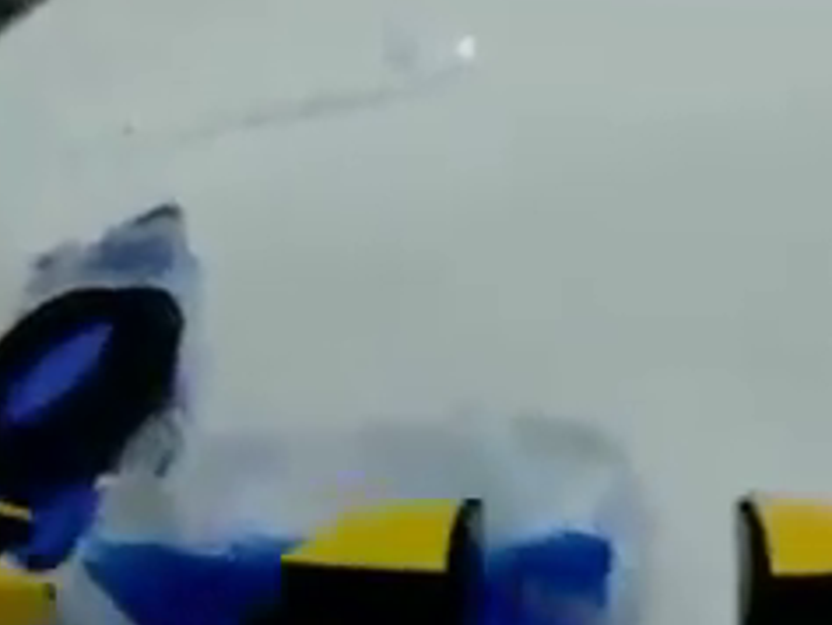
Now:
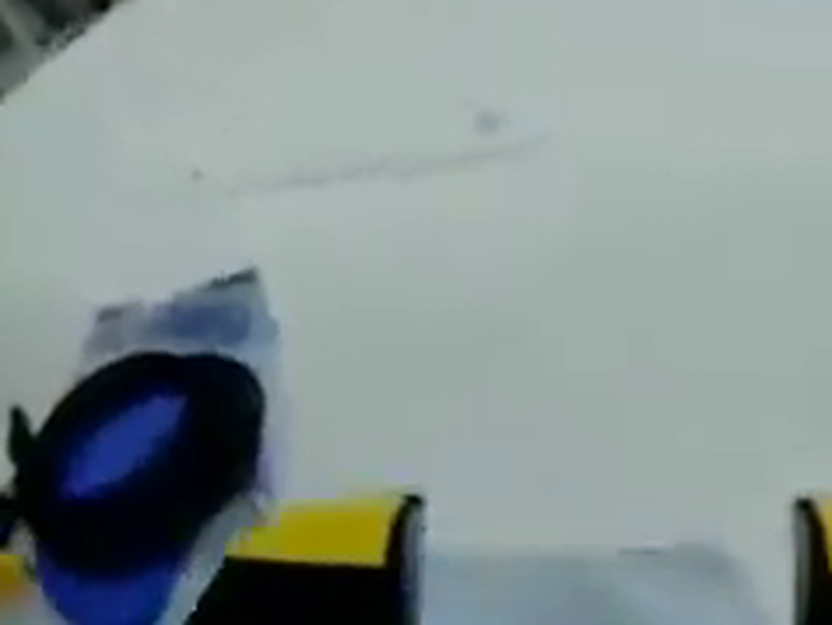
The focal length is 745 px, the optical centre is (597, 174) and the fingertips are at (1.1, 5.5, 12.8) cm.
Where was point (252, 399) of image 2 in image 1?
[172, 322]
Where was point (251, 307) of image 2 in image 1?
[173, 241]
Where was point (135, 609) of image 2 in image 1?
[60, 528]
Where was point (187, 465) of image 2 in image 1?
[110, 389]
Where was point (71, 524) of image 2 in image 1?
[7, 458]
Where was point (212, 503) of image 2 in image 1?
[130, 424]
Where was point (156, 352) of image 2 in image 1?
[88, 288]
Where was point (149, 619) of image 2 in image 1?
[72, 537]
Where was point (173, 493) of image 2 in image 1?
[96, 418]
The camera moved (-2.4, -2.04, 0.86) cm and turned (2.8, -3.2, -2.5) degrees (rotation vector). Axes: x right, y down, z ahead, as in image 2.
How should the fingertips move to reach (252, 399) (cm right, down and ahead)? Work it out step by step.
Match in image 1: (172, 322)
Lens distortion: too large to triangulate
Depth: about 23.9 cm
Right of the camera: about -12.4 cm
Down from the camera: about 8.1 cm
From the fingertips = (right, down, depth) - fingertips = (-12.4, 8.1, 23.9) - (1.1, 5.5, 12.8) = (-13.5, 2.6, 11.1) cm
Between the fingers? no
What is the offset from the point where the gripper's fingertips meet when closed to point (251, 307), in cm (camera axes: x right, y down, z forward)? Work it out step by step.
Match in image 1: (173, 241)
Lens distortion: too large to triangulate
Depth: about 28.1 cm
Right of the camera: about -14.3 cm
Down from the camera: about 5.5 cm
From the fingertips = (right, down, depth) - fingertips = (-14.3, 5.5, 28.1) - (1.1, 5.5, 12.8) = (-15.4, 0.0, 15.3) cm
Between the fingers? no
